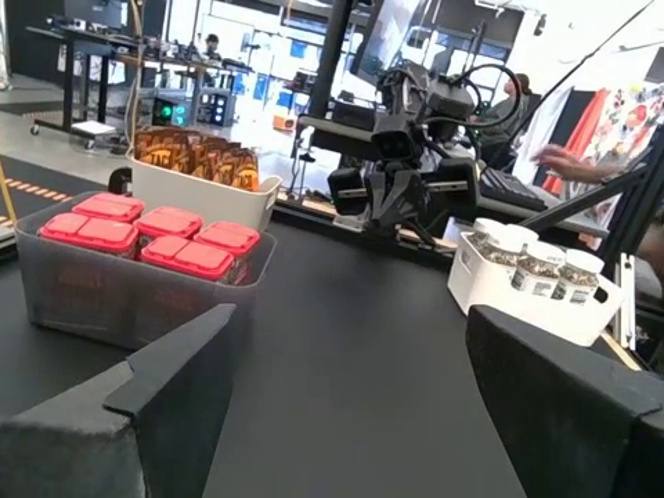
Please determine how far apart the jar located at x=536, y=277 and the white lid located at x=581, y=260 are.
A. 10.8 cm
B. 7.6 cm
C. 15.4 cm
B.
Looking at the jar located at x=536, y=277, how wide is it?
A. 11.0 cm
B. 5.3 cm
B.
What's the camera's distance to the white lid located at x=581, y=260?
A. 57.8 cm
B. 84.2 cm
A.
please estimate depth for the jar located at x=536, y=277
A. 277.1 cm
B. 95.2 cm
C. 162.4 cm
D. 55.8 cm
D.
